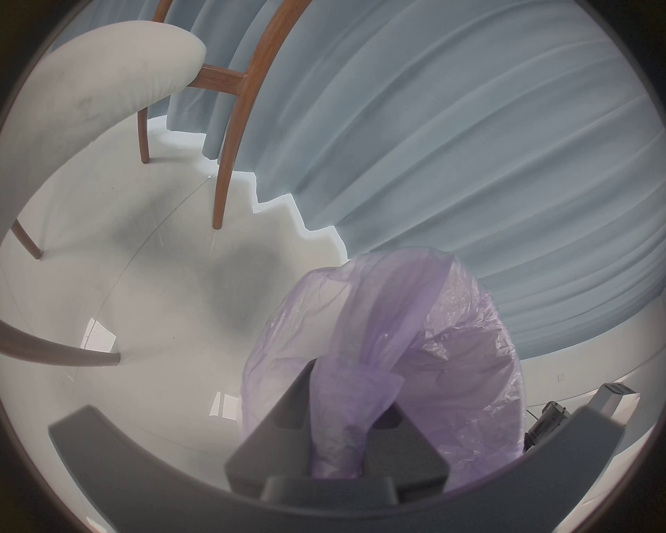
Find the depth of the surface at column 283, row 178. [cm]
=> 49.3
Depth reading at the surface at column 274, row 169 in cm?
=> 44.8
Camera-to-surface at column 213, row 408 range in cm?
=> 28.7
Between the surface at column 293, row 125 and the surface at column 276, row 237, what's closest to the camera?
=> surface at column 293, row 125
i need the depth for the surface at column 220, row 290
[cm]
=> 40.0
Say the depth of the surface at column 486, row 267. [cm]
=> 54.3
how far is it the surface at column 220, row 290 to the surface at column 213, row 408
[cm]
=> 28.3
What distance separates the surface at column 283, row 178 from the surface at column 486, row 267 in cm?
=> 77.0
